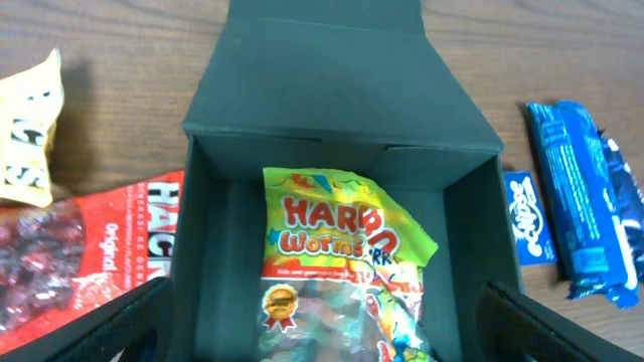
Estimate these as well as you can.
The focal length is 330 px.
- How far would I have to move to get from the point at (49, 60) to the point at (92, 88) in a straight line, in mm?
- 34 mm
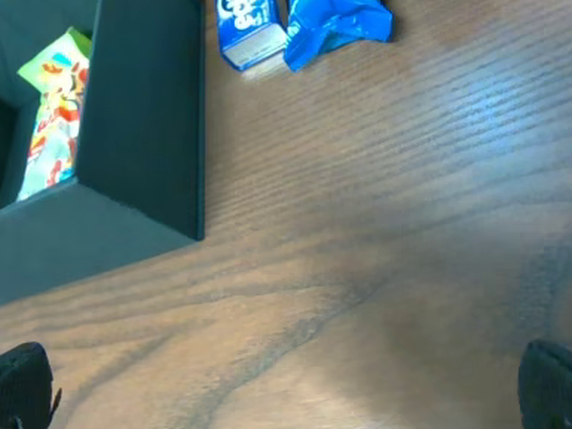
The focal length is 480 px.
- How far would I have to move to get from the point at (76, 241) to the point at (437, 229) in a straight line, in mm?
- 167 mm
